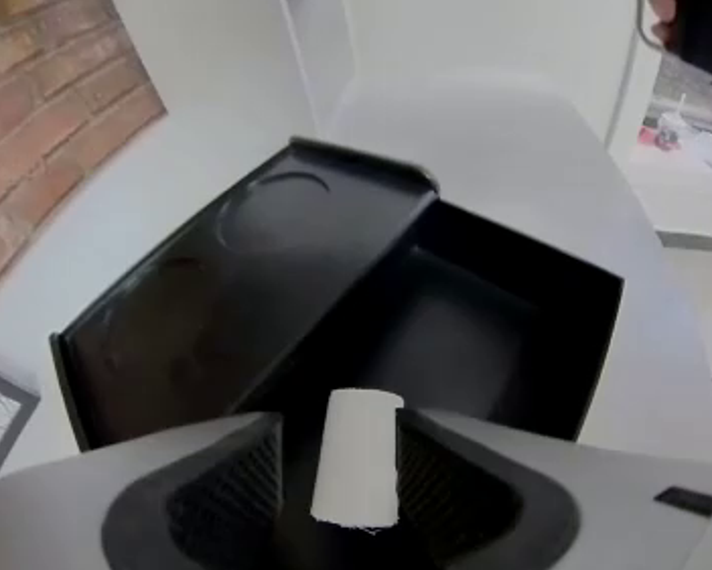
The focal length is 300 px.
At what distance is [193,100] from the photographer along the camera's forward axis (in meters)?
0.35

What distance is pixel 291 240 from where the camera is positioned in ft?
0.60

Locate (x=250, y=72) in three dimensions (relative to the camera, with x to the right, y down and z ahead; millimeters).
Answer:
(-129, -262, 312)

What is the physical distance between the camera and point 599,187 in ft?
0.86

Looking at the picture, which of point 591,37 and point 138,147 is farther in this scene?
point 591,37

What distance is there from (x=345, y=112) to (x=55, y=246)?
17.62 inches

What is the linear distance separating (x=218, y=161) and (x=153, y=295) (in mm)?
254

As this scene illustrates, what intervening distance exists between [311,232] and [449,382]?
0.423 ft

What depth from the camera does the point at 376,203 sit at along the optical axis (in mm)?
192

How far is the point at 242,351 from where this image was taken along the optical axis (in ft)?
0.48

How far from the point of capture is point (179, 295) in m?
0.17

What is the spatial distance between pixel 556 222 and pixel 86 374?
373 mm

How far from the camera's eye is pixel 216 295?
0.550 feet

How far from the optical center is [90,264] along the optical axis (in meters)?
0.24

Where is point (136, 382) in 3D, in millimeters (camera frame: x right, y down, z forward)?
(-116, 55, 140)

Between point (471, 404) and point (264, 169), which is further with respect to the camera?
point (264, 169)

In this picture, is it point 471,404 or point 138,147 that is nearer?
point 471,404

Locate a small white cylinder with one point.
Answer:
(358, 459)
